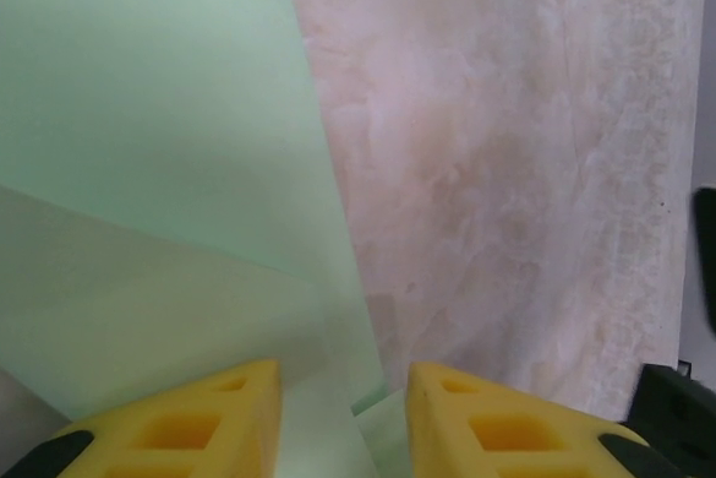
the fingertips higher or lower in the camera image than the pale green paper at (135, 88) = lower
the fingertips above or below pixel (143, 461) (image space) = above
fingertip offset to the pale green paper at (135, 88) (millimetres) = 33 left, then 56 up, then 5 forward
